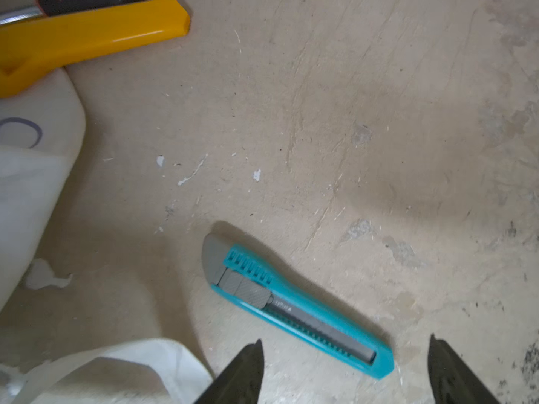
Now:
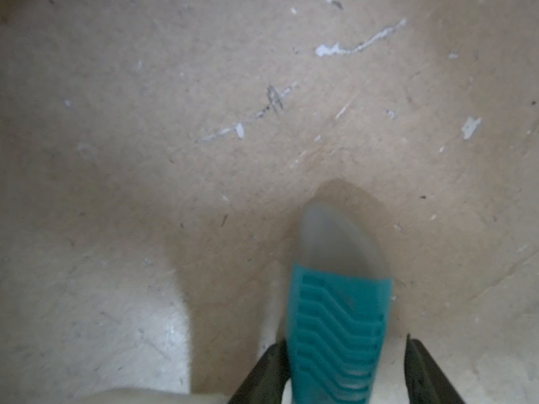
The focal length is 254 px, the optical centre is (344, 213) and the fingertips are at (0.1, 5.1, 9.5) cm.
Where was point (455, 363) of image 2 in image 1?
[317, 288]
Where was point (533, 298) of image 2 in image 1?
[340, 232]
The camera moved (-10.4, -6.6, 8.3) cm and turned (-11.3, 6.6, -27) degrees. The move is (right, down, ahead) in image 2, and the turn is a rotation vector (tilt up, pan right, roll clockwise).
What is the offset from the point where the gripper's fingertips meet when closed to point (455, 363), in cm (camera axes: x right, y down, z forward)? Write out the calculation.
In image 1: (317, 288)
Lens distortion: small
Without the rotation = (317, 288) rotated by (11.3, -6.6, 27) degrees = (270, 212)
Shift in x = 270 - 455 = -185 px
Pixels from centre = 270 - 344 = -74 px
Depth = (focal length * move right - pixels from centre * move ahead) / shift = (254 * (-10.4) - (-74) * 8.3) / (-185) = (-2641.6 - (-614.2)) / (-185) = -2027.4 / (-185) = 11.0 cm
Right of the camera ≈ 4.9 cm
Down from the camera ≈ 6.1 cm
Offset = (right, down, depth) - fingertips = (4.9, 6.1, 11.0) - (0.1, 5.1, 9.5) = (4.8, 1.0, 1.5) cm
Between the fingers? maybe
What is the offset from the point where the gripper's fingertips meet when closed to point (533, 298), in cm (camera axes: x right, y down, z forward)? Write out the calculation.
In image 1: (340, 232)
Lens distortion: small
Without the rotation = (340, 232) rotated by (11.3, -6.6, 27) degrees = (315, 173)
Shift in x = 315 - 533 = -218 px
Pixels from centre = 315 - 344 = -29 px
Depth = (focal length * move right - pixels from centre * move ahead) / shift = (254 * (-10.4) - (-29) * 8.3) / (-218) = (-2641.6 - (-240.7)) / (-218) = -2400.9 / (-218) = 11.0 cm
Right of the camera ≈ 8.2 cm
Down from the camera ≈ 3.4 cm
Offset = (right, down, depth) - fingertips = (8.2, 3.4, 11.0) - (0.1, 5.1, 9.5) = (8.1, -1.7, 1.5) cm
Between the fingers? no
